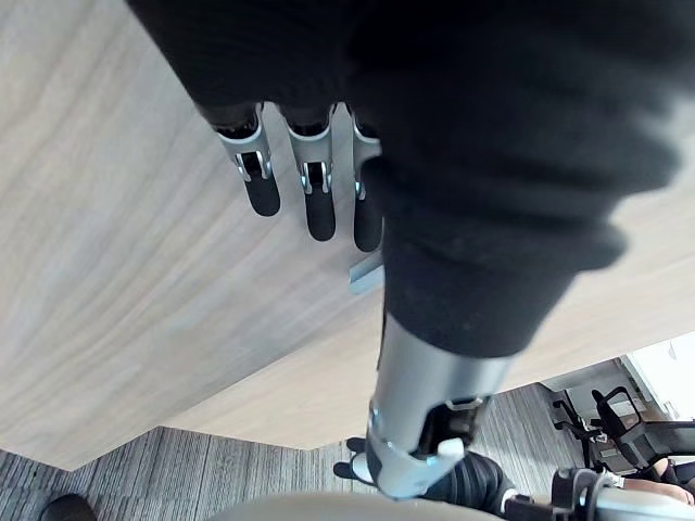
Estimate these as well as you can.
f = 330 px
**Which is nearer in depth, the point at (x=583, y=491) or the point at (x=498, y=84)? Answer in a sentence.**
The point at (x=498, y=84) is closest.

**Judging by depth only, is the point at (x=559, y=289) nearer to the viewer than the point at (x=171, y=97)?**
Yes

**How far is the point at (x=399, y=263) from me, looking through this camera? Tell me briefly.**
Roughly 6.5cm from the viewpoint.

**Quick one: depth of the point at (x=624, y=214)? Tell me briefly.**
25.6cm or so.

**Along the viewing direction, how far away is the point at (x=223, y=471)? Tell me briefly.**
Around 67.2cm.

